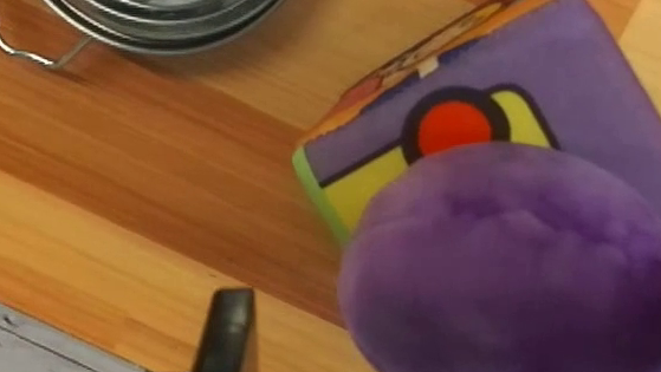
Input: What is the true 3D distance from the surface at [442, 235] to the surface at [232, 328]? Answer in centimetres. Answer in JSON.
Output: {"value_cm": 4.2}
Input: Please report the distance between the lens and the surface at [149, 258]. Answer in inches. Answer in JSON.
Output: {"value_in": 12.6}
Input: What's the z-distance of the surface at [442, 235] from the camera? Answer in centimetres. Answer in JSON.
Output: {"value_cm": 15.4}
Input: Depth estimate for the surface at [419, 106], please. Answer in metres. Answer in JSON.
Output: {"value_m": 0.192}
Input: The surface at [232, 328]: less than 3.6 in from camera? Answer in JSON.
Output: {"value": false}
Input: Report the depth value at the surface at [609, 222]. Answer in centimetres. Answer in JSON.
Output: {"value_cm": 15.2}
